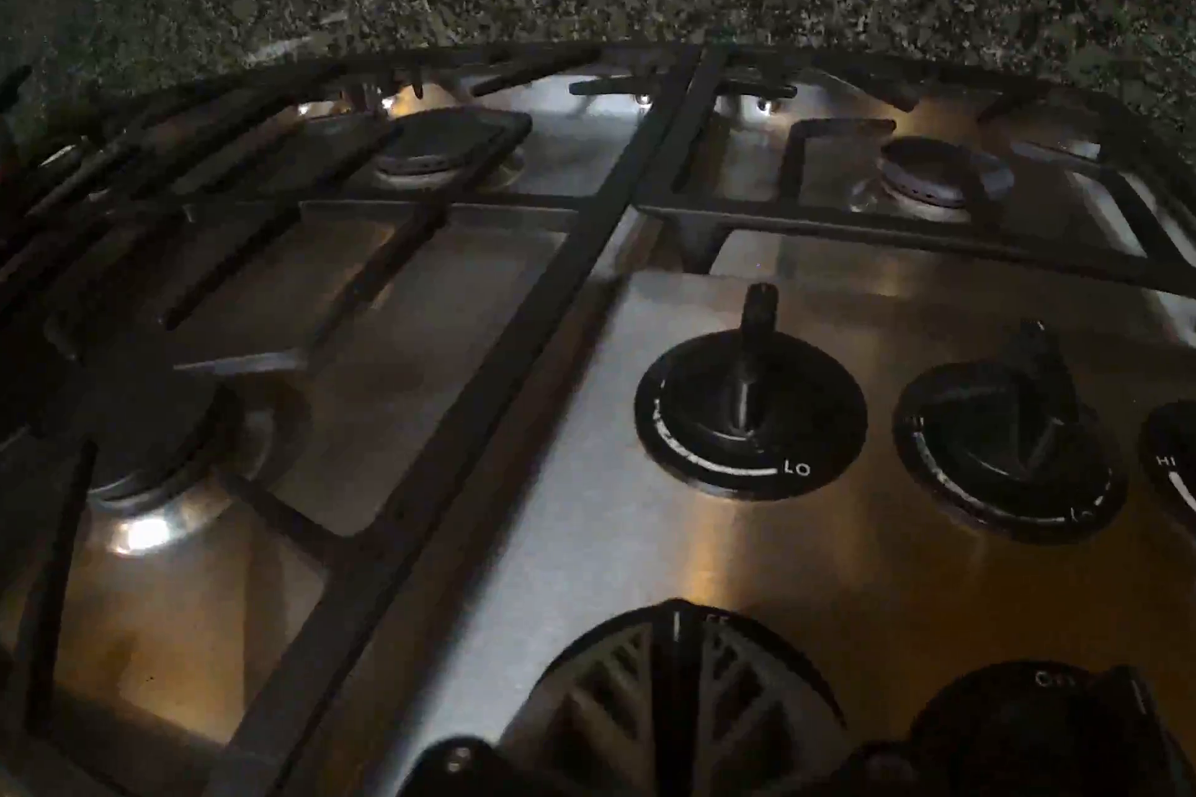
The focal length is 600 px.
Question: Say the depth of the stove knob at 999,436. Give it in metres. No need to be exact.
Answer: 0.16 m

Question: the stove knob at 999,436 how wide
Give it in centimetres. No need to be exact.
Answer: 4 cm

